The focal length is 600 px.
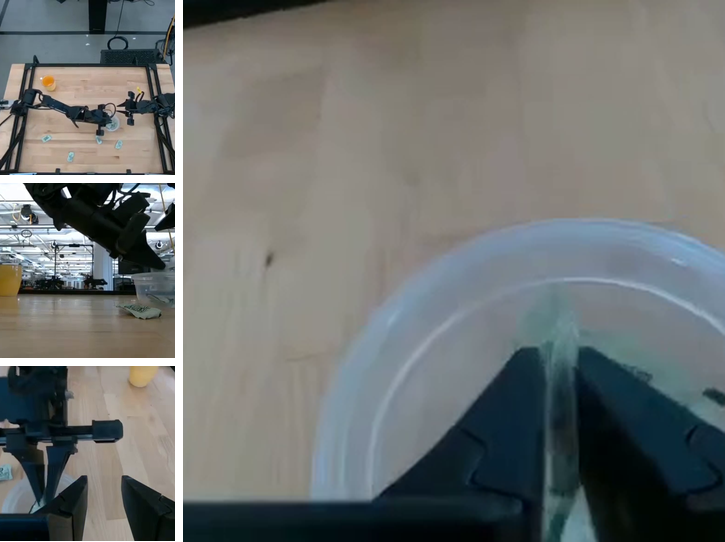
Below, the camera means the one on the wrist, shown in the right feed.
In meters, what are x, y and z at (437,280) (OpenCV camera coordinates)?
(-0.004, 0.002, 0.147)

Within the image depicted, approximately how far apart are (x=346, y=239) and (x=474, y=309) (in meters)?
0.098

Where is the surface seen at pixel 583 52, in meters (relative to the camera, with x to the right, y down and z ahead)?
(0.062, -0.104, 0.279)

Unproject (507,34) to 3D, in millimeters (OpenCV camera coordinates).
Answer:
(27, -120, 299)

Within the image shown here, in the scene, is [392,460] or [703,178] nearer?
[392,460]

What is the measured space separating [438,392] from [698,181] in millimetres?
134

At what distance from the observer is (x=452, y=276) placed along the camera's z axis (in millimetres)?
147

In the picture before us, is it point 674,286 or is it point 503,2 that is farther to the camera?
point 503,2

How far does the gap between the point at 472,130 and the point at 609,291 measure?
0.135 metres

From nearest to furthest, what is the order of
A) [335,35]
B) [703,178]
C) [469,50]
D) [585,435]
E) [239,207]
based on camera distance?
1. [585,435]
2. [703,178]
3. [239,207]
4. [469,50]
5. [335,35]

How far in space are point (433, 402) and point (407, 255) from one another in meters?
0.085

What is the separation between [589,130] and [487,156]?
0.044 metres

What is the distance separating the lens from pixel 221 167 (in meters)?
0.275

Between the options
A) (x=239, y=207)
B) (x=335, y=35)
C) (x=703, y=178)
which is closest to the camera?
(x=703, y=178)

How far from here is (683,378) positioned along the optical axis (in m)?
0.141

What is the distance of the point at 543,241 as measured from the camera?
14.6 cm

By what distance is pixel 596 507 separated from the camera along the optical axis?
0.287ft

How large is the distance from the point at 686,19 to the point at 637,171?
0.355 feet

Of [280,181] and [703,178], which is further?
[280,181]

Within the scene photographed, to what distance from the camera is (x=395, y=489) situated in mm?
61

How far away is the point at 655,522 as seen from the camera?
0.064 m

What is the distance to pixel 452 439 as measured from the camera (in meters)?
0.072

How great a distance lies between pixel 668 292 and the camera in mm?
136
